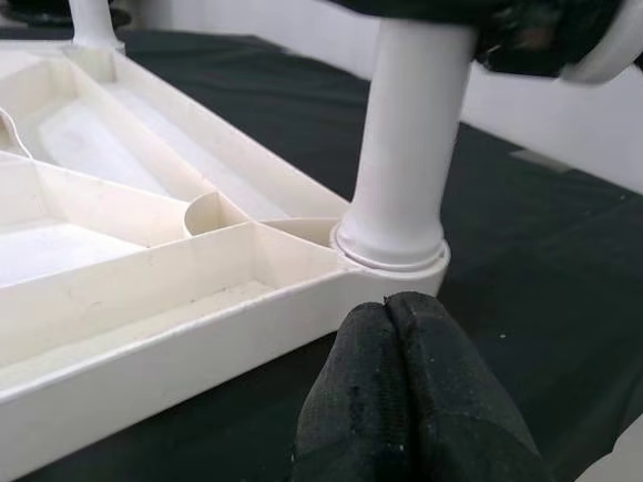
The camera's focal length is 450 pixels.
[request] Horizontally in the photo, is the path from the white tube to the black cloth at (578, 281) to the right or to the left?
[reply] right
[request] Is the white tube narrow enough to fit in a gripper that opens to 2 centimetres? (yes/no)
[reply] No.
